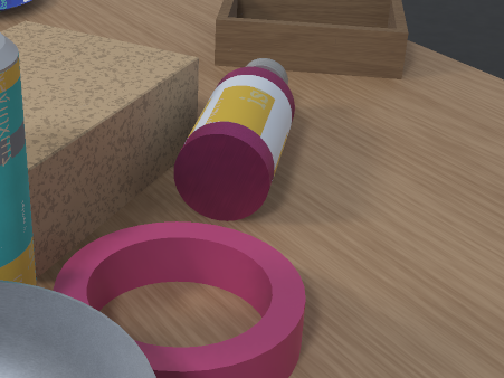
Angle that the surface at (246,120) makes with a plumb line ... 72°
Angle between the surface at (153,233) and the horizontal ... 1°
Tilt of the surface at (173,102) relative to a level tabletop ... 90°
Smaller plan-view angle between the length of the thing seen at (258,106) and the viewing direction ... 8°
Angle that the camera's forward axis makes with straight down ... 61°
